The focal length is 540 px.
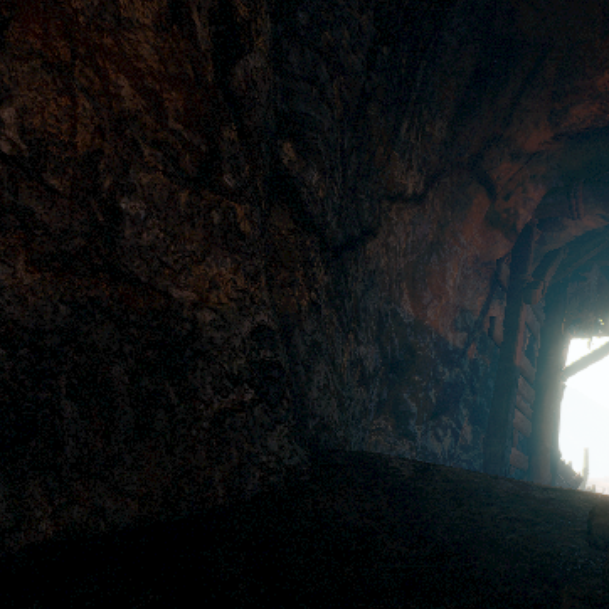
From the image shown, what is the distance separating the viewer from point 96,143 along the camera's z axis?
2.23 m

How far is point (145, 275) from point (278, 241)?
1.23 metres

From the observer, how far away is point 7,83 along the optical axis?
201 centimetres

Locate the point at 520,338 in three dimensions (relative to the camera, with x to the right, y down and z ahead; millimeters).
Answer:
(2582, 460, 6847)

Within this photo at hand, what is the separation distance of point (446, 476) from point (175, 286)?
1517 mm

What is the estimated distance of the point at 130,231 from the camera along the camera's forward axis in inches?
90.1

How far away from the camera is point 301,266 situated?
3435 millimetres

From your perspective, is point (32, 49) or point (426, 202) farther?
point (426, 202)

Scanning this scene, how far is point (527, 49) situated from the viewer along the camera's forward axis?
18.6 ft

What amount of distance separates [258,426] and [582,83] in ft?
17.0

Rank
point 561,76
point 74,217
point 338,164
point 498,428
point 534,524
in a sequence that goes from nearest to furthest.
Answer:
point 534,524, point 74,217, point 338,164, point 561,76, point 498,428

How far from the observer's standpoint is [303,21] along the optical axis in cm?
377

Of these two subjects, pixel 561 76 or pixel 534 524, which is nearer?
pixel 534 524

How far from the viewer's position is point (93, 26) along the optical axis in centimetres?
224

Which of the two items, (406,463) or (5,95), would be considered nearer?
(5,95)

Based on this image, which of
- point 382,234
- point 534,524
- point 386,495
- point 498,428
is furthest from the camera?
point 498,428

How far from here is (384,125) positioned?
455 centimetres

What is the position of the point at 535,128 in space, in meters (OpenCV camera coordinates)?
(2.32, -1.75, 6.06)

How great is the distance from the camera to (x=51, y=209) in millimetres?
2077

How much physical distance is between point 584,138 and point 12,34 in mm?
6301

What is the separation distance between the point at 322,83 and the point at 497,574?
3180 mm

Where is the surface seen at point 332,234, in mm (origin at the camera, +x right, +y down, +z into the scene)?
(173, -465, 3870)

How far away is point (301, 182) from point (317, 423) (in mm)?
1503
